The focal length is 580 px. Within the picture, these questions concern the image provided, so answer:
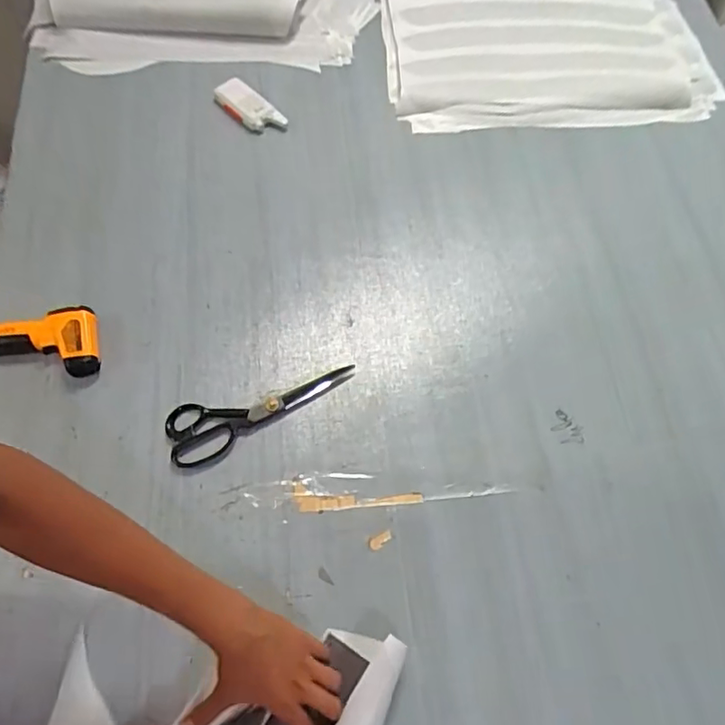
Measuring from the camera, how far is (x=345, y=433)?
72.3cm

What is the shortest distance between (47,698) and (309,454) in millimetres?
384

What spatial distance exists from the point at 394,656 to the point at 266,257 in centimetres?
53.9

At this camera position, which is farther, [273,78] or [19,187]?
[273,78]

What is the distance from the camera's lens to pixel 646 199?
3.509 feet

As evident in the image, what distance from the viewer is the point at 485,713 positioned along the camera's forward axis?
60.5cm

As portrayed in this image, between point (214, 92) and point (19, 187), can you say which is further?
point (214, 92)

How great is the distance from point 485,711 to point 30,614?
19.81 inches

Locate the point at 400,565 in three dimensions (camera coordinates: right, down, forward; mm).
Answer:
(44, 235, 656)

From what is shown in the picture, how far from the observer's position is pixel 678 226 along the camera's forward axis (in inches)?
42.92

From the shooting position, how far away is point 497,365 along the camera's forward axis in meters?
0.792

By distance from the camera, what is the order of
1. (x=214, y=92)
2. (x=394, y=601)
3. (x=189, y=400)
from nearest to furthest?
(x=394, y=601)
(x=189, y=400)
(x=214, y=92)

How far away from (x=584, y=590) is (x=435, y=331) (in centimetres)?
37.2

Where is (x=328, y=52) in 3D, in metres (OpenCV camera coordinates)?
(-0.062, -0.538, 1.072)

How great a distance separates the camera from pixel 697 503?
0.701 meters

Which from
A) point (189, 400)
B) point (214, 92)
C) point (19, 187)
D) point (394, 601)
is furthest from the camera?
point (214, 92)

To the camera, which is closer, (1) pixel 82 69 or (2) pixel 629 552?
(2) pixel 629 552

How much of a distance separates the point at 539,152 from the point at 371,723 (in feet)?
2.832

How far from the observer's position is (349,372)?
758 mm

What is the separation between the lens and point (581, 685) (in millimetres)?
614

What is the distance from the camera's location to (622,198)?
1.065 m

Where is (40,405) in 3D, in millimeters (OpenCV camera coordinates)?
(-400, 55, 705)

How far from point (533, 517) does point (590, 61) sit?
81.5cm
